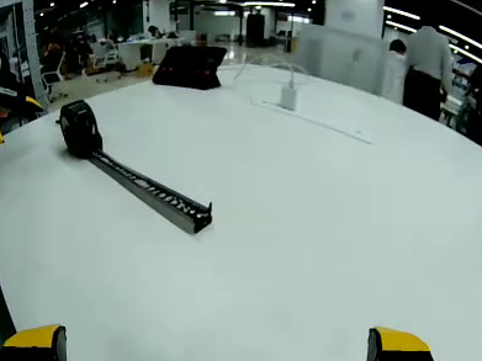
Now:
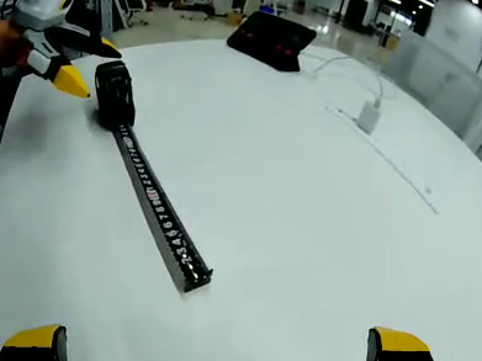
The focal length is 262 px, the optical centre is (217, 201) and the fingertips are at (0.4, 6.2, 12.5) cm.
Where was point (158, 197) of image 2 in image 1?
[146, 183]
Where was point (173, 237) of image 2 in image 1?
[171, 200]
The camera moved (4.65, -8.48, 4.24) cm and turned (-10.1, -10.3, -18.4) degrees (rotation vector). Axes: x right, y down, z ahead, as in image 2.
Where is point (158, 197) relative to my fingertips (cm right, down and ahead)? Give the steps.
Same point in image 1: (146, 183)
Lens distortion: small
Without the rotation = (146, 183) rotated by (10.1, 10.3, 18.4) degrees = (209, 123)
Disparity in y = 123 - 197 = -74 px
Pixels from centre = 123 - 201 = -78 px
Depth = (focal length × move down - pixels from centre × move ahead) / disparity = (262 × (-8.48) - (-78) × 4.24) / (-74) = (-2221.76 - (-330.72)) / (-74) = -1891.04 / (-74) = 25.6 cm
Right of the camera = (x - centre x) × depth / focal length = (158 - 217) × 25.6 / 262 = -5.8 cm
Down from the camera = (y - centre y) × depth / focal length = (197 - 201) × 25.6 / 262 = -0.4 cm
From the fingertips = (right, down, depth) - fingertips = (-5.8, -0.4, 25.6) - (0.4, 6.2, 12.5) = (-6.2, -6.6, 13.1) cm
If I closed now, would that point be between the fingertips? no
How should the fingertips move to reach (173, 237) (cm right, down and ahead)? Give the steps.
Same point in image 1: (171, 200)
Lens distortion: small
Without the rotation = (171, 200) rotated by (10.1, 10.3, 18.4) degrees = (228, 147)
Disparity in y = 147 - 237 = -90 px
Pixels from centre = 147 - 201 = -54 px
Depth = (focal length × move down - pixels from centre × move ahead) / disparity = (262 × (-8.48) - (-54) × 4.24) / (-90) = (-2221.76 - (-228.96)) / (-90) = -1992.8 / (-90) = 22.1 cm
Right of the camera = (x - centre x) × depth / focal length = (173 - 217) × 22.1 / 262 = -3.7 cm
Down from the camera = (y - centre y) × depth / focal length = (237 - 201) × 22.1 / 262 = 3.0 cm
From the fingertips = (right, down, depth) - fingertips = (-3.7, 3.0, 22.1) - (0.4, 6.2, 12.5) = (-4.1, -3.2, 9.6) cm
If I closed now, would that point be between the fingertips? no
